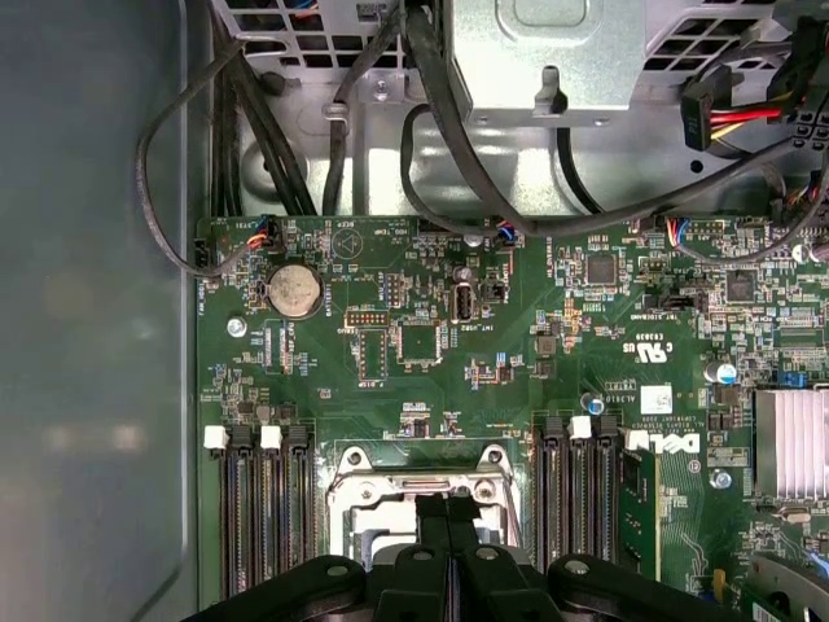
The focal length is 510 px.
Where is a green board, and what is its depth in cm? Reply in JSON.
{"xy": [402, 376], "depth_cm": 20.5}
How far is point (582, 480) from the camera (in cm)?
20.3
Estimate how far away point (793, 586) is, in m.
0.166
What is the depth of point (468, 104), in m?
0.126
